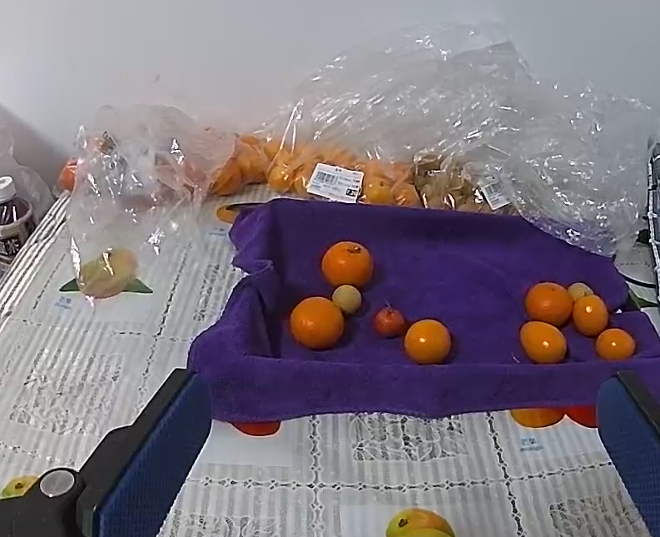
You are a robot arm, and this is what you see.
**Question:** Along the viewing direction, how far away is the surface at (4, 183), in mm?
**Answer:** 488

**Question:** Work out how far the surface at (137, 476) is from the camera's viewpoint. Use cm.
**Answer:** 8.1

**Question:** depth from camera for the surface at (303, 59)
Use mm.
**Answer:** 589

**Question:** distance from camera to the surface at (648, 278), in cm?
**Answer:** 47.9

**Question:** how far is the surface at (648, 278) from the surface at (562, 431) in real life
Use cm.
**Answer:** 25.5

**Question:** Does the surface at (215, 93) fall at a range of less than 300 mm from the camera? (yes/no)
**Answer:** No.

